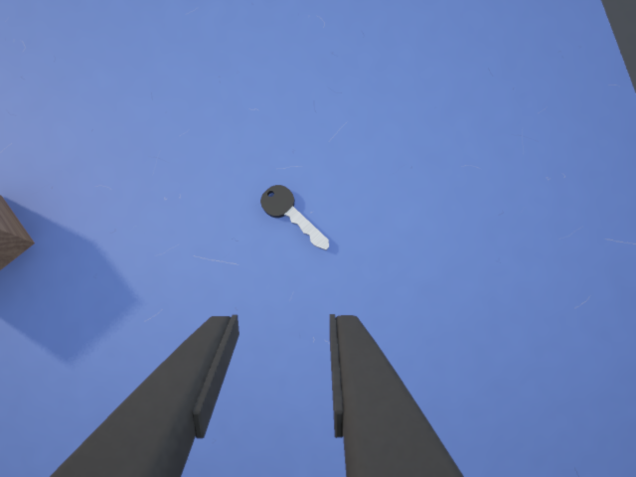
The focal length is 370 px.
fingertip offset to the spot at pixel (168, 43) - 96 mm left / 101 mm up / 201 mm forward
the key at pixel (287, 209) vertical misalignment, end effector frame - 4 mm up
the key at pixel (287, 209) ahead of fingertips along the gripper's axis - 110 mm
fingertip move to the spot at pixel (540, 112) - 142 mm right / 55 mm up / 141 mm forward
the spot at pixel (90, 271) along-axis distance ahead of gripper - 99 mm
the spot at pixel (90, 271) left or right of hand - left
